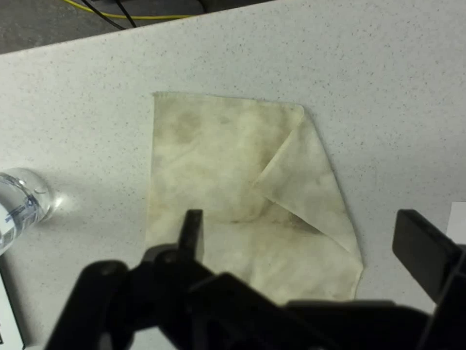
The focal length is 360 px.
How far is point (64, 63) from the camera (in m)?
0.389
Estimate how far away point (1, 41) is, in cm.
115.7
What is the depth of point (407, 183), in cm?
44.0
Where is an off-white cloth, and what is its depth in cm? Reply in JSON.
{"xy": [240, 166], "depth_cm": 42.5}
